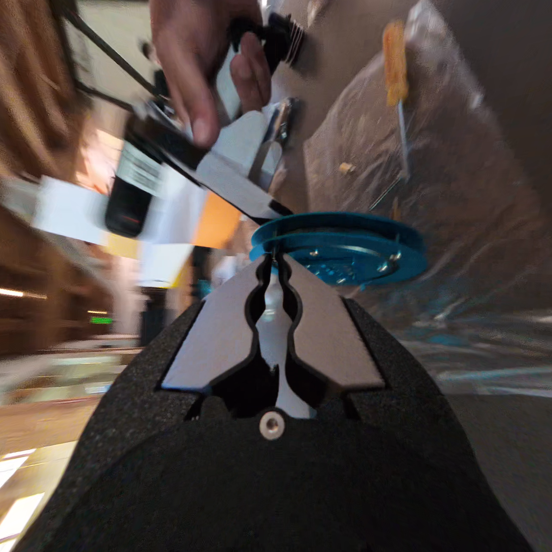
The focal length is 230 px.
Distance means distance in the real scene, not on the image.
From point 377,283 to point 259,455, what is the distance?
0.572 feet

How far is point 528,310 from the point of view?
12.4 cm

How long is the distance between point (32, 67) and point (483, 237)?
669.4cm

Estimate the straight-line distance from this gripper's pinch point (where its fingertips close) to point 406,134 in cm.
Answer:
15.9

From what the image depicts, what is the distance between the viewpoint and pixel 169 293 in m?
1.882

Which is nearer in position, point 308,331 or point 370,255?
point 308,331

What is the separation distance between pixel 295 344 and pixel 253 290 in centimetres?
3.3

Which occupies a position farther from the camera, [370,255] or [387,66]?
[387,66]

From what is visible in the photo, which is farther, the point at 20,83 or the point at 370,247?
the point at 20,83

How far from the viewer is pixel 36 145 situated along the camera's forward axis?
13.800 feet

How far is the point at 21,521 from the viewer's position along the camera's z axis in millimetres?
3205

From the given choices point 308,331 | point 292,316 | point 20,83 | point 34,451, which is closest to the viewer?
point 308,331

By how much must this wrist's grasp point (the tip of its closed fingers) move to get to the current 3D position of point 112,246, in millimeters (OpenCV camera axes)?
(-825, -133, 1014)

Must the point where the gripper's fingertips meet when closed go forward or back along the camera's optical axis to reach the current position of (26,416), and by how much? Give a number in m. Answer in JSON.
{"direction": "forward", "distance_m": 1.664}

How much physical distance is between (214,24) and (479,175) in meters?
0.203

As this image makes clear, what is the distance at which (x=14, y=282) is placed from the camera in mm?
4273

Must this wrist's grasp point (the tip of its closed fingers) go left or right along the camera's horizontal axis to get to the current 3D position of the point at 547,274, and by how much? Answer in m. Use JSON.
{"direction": "right", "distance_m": 0.140}

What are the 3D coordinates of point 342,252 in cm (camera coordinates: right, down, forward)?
(4.1, -1.4, 14.1)

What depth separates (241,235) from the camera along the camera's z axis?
526 millimetres

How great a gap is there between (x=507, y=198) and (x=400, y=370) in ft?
0.462

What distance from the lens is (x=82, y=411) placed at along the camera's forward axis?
197.2 centimetres

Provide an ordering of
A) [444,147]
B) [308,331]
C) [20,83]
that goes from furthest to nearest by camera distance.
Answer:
[20,83] > [444,147] > [308,331]

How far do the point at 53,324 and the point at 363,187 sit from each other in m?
6.870

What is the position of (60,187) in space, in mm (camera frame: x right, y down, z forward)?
(-991, -409, 1065)

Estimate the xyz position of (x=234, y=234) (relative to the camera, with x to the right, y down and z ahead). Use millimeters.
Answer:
(-101, -102, 564)

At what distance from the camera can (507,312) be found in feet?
0.429

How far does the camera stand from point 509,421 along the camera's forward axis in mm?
126
